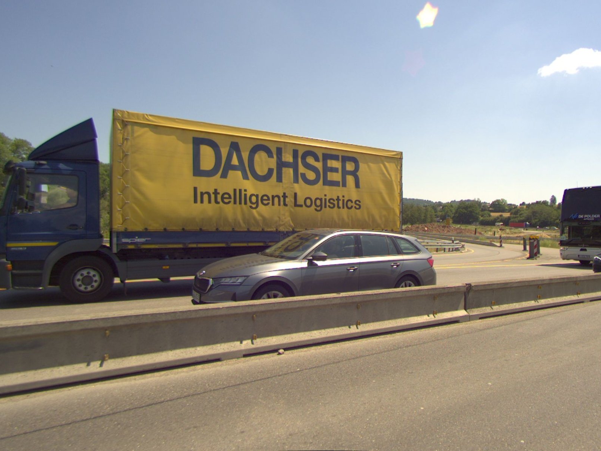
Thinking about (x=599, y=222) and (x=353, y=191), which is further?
(x=599, y=222)

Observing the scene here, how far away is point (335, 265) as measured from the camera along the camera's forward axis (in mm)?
5991

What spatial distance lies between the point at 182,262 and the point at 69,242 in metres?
2.02

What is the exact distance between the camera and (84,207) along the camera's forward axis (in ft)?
23.8

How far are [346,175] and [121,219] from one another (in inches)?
211

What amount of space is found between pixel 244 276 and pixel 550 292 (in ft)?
21.1

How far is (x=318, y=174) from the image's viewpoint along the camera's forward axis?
9.41 m

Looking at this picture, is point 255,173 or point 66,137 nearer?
point 66,137

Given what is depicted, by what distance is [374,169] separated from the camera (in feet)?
33.5

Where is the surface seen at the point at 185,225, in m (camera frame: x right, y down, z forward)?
(-2.39, 0.01, 7.93)

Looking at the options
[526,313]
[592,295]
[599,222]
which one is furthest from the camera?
[599,222]

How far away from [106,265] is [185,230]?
5.14 ft

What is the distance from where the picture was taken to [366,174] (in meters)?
10.1

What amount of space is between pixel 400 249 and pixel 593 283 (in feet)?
17.5

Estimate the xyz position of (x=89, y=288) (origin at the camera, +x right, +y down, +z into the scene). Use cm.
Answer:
(-399, 116, 731)

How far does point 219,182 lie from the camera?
8244mm

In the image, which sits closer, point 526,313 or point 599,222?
point 526,313

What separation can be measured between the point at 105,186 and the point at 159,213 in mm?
1076

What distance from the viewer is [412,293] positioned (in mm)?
5528

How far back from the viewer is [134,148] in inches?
294

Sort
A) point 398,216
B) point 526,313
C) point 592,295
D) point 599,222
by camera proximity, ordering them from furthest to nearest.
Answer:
point 599,222
point 398,216
point 592,295
point 526,313

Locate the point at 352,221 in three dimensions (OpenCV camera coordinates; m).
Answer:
(1.40, -0.10, 9.89)

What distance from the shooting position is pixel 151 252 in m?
8.07
